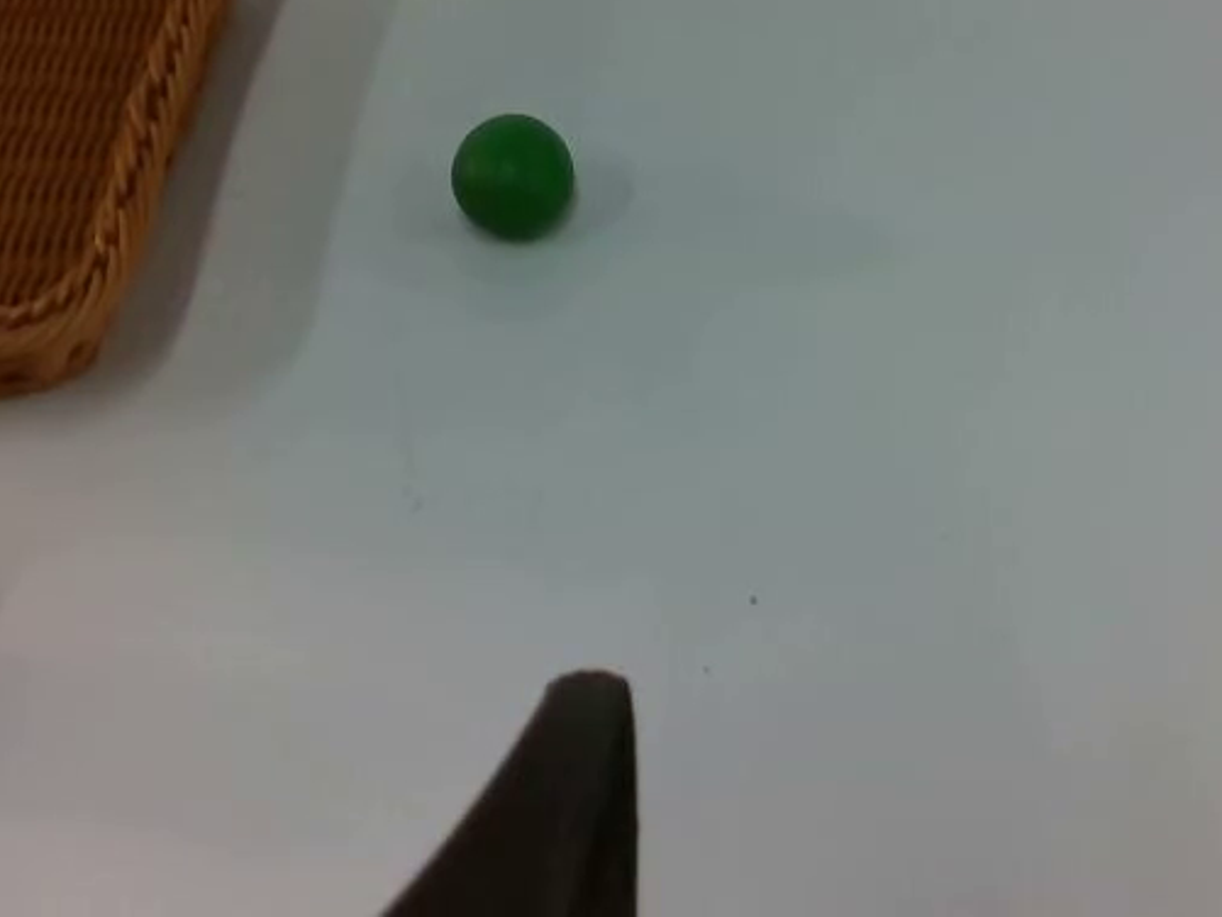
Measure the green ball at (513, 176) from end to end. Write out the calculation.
True size ≈ 4.6 cm
Opposite edges: (469, 132), (560, 224)
Size in the image = √((560 - 469)² + (224 - 132)²) = 129 px
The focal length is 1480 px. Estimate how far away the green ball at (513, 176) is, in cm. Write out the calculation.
Depth = focal length × true size / size in the image = 1480 × 4.6 / 129 = 52.8 cm
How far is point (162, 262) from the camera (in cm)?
54.9
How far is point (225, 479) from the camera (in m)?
0.48
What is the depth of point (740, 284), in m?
0.53
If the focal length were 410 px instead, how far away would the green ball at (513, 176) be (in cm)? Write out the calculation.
Depth = focal length × true size / size in the image = 410 × 4.6 / 129 = 14.6 cm
